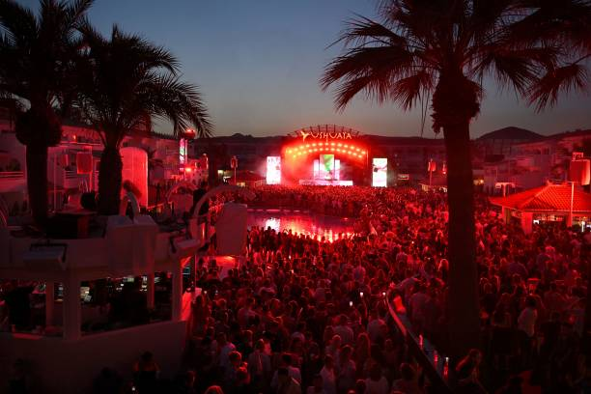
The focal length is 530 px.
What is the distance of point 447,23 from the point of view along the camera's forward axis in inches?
220

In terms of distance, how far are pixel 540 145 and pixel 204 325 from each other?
49.6 meters

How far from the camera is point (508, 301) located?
23.8 feet

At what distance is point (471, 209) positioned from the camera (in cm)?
615

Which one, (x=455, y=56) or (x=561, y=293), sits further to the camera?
(x=561, y=293)

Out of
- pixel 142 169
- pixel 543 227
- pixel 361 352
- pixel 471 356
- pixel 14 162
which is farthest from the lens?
pixel 14 162

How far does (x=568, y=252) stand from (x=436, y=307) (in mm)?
7800

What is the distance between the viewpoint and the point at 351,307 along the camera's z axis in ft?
26.8

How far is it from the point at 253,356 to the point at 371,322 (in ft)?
5.91

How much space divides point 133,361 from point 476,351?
160 inches

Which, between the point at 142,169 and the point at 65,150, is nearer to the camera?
the point at 142,169

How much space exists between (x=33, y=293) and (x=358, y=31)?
21.4 feet

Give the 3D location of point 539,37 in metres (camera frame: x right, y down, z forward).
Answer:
(2.64, -1.73, 5.72)

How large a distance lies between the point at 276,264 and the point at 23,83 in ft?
19.8

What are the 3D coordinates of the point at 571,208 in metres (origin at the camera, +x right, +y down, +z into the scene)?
(8.02, 0.32, 15.36)

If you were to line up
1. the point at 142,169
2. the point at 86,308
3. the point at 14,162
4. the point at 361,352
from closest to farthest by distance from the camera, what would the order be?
the point at 361,352 < the point at 86,308 < the point at 142,169 < the point at 14,162

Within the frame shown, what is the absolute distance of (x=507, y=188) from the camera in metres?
38.2

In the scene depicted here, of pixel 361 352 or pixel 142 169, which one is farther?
pixel 142 169

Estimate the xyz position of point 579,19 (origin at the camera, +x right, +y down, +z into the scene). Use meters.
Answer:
(2.94, -1.83, 5.46)

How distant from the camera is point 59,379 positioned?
6145 mm

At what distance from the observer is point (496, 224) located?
17.8 meters

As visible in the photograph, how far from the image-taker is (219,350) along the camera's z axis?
20.7 feet

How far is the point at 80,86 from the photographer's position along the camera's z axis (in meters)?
8.15
